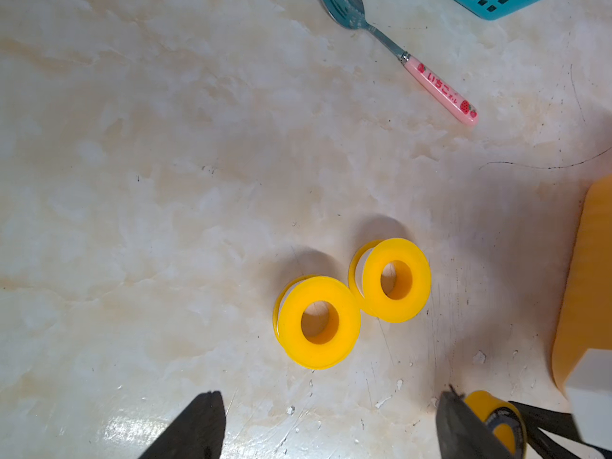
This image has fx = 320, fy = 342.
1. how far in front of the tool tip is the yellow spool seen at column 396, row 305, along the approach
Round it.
The remaining forward travel before the fingers are even with the yellow spool seen at column 396, row 305 is 12 centimeters.
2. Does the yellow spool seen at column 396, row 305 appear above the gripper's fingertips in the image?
Yes.
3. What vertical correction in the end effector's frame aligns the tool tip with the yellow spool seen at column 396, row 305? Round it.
The up/down offset of the yellow spool seen at column 396, row 305 from the tool axis, in the gripper frame, is 6 centimeters down.
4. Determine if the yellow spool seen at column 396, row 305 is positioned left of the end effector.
No.
